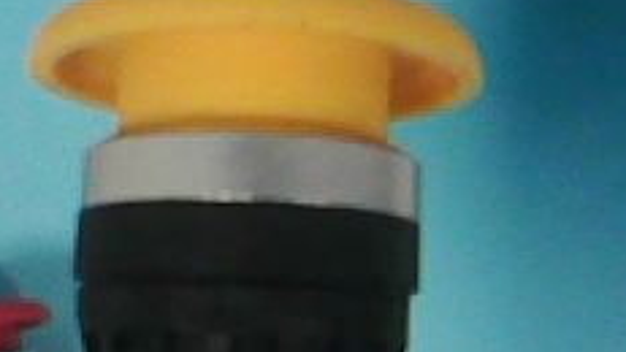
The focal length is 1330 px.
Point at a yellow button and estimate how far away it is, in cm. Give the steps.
Position in the image: (201, 52)
Edge pixels: (34, 49), (480, 63)
Size in the image = √((480 − 34)² + (63 − 49)²) = 446 px
Actual size ≈ 3.7 cm
Depth = focal length × actual size ÷ size in the image = 1330 × 3.7 ÷ 446 = 11.0 cm
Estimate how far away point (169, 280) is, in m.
0.103
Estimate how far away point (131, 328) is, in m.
0.105
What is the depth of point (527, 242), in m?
0.318
